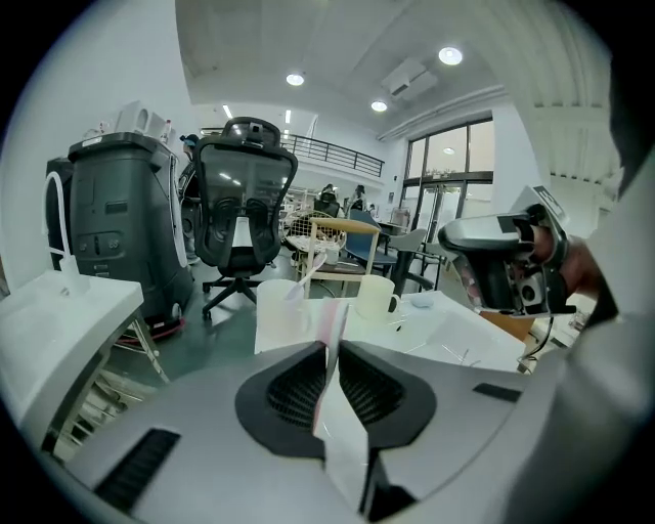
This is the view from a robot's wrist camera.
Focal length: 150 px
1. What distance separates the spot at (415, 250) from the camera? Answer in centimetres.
Estimated at 156.3 centimetres.
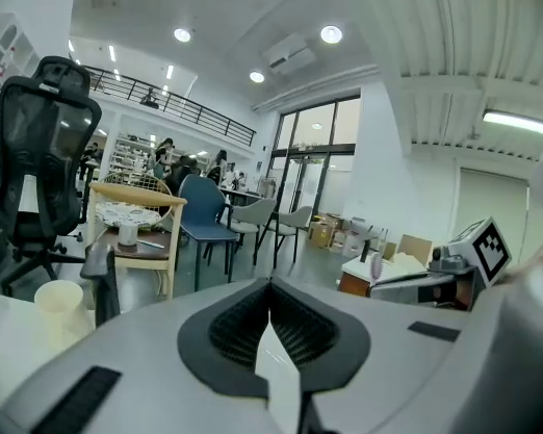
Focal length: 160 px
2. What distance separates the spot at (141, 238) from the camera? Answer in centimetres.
Estimated at 65.0 centimetres.
